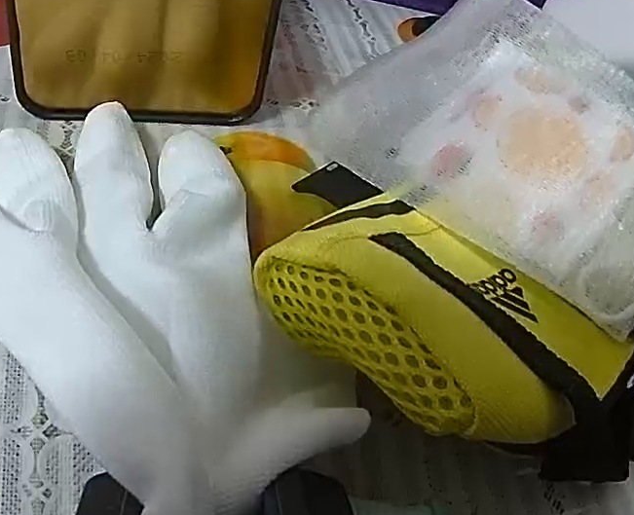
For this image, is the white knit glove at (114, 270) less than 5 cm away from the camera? nope
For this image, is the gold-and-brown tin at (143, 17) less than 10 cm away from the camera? nope
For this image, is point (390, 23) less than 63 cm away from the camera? yep
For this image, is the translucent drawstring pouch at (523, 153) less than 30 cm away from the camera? yep
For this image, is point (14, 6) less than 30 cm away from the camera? yep
